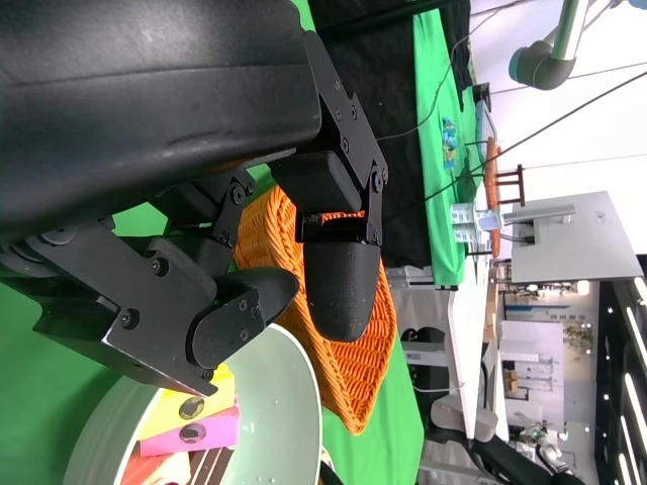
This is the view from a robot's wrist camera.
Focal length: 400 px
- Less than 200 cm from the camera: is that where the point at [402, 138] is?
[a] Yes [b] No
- a
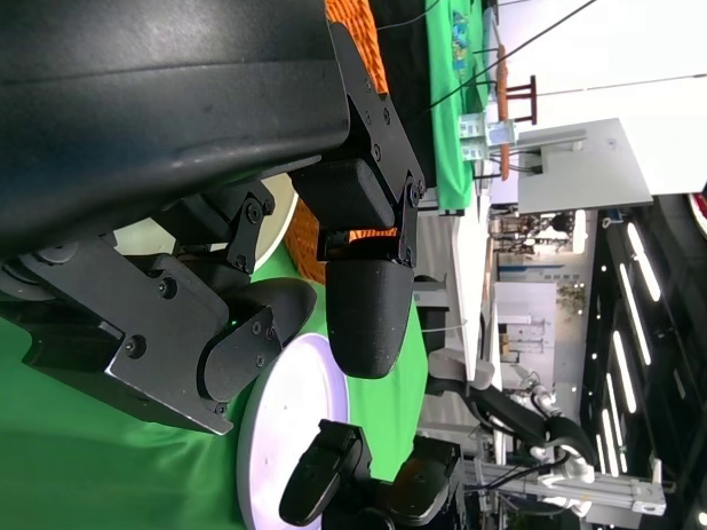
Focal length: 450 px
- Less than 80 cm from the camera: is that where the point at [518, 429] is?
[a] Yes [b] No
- b
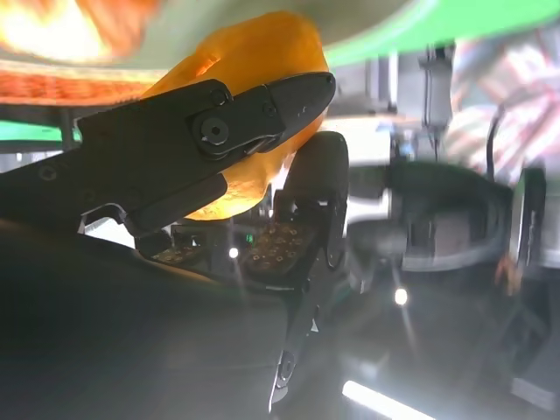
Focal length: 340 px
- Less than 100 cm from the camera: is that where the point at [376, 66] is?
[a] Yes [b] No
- b
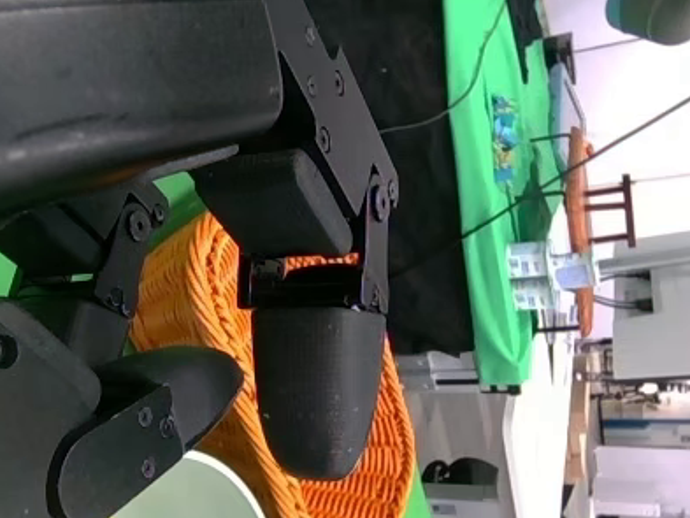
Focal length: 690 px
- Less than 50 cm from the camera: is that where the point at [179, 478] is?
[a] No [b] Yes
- b
